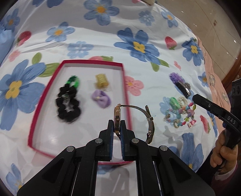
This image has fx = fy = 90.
Question: For my depth test, please say which of the red-rimmed tray near (x=124, y=90) and the rose-gold wristwatch near (x=116, y=117) is the farther object.
Answer: The red-rimmed tray.

Question: What is the longest measurement of the purple scrunchie near (x=101, y=98) in centimetres? Roughly is fine.
Answer: 5 centimeters.

Question: I need the width of the purple scrunchie near (x=101, y=98). (Unit: centimetres) Roughly is fine.
Answer: 3 centimeters.

Question: Depth comparison between the purple scrunchie near (x=101, y=98) and the black scrunchie near (x=67, y=104): which is farther?
Answer: The purple scrunchie.

Question: The yellow clip near (x=101, y=80) is how far from the camera in centimetres? Roughly is fine.
Answer: 24 centimeters.

